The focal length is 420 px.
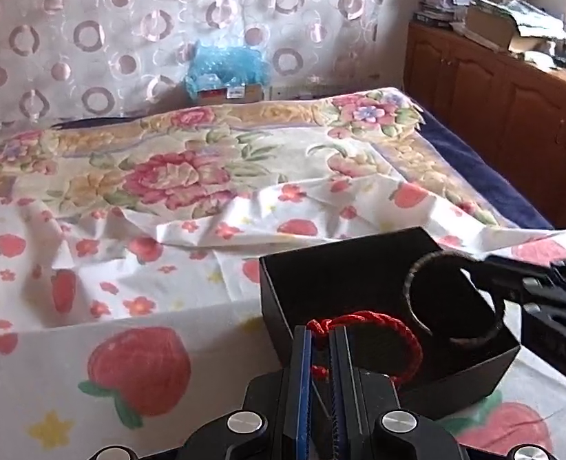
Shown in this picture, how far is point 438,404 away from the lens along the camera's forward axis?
0.725 feet

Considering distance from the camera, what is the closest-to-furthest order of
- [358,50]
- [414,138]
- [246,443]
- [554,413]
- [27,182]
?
[246,443] < [554,413] < [27,182] < [414,138] < [358,50]

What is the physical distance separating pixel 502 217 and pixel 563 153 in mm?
669

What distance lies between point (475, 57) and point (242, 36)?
1093mm

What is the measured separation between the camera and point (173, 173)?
3.486 ft

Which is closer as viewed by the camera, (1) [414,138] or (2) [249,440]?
(2) [249,440]

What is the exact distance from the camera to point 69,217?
88.5cm

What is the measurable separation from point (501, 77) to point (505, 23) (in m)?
0.23

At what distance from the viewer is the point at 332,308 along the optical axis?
1.007 feet

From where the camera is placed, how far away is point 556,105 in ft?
4.14

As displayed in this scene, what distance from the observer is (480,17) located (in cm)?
154.1

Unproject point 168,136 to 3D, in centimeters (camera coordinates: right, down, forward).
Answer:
(-34.5, -27.7, 121.6)

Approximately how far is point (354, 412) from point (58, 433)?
0.24m

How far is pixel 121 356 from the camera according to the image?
282 mm

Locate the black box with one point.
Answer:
(294, 310)

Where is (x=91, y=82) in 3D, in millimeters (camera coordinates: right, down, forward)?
(-920, -693, 1779)

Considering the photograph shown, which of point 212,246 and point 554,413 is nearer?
point 554,413

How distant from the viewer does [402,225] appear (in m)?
0.79

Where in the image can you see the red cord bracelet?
[376, 341]
